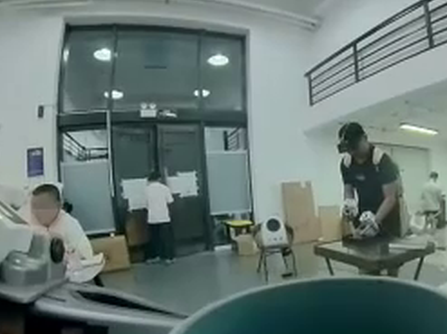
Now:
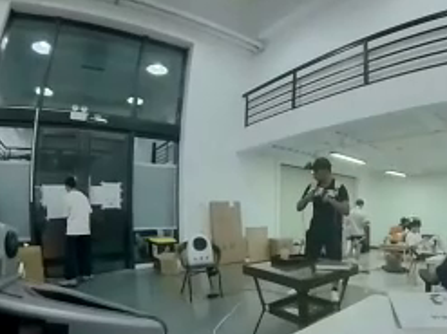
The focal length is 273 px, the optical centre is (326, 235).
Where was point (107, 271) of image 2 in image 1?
[189, 254]
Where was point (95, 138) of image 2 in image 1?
[166, 132]
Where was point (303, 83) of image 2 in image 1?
[364, 55]
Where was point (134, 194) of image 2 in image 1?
[209, 181]
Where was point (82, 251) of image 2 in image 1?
[164, 237]
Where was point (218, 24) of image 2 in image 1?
[270, 7]
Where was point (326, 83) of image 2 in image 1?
[388, 52]
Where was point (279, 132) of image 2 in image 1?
[345, 108]
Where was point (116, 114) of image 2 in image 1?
[184, 107]
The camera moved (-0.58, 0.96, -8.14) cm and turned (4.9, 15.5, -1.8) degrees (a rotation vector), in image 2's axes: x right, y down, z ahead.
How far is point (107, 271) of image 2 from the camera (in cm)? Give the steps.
In image 1: (189, 254)
Lens distortion: too large to triangulate
Depth by eye ≈ 408.0 cm
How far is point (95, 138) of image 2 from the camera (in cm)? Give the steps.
In image 1: (166, 132)
Lens distortion: too large to triangulate
Depth by eye ≈ 372.5 cm
